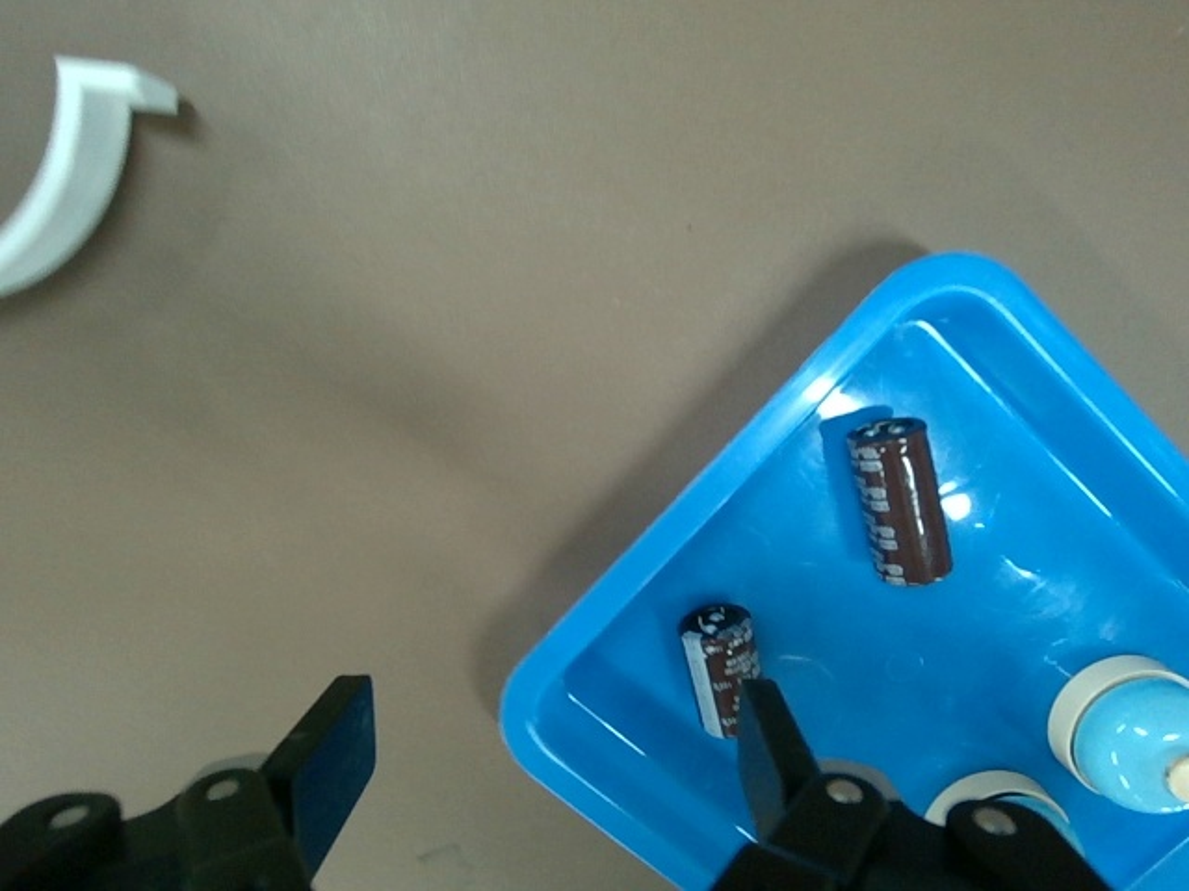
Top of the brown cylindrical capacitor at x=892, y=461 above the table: 3.0cm
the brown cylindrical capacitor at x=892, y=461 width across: 2.7cm
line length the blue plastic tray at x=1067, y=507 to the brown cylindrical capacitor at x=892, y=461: 9.8cm
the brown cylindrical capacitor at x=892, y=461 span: 6.5cm
